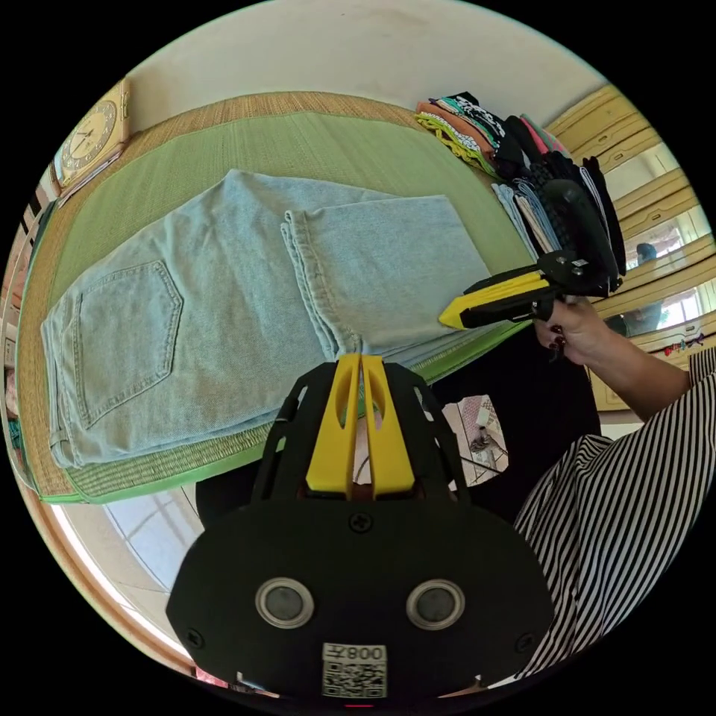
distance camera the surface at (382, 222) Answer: 30 cm
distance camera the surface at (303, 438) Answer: 8 cm
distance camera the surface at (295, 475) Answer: 6 cm
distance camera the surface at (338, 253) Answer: 27 cm
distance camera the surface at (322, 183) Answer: 28 cm
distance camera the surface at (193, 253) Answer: 21 cm
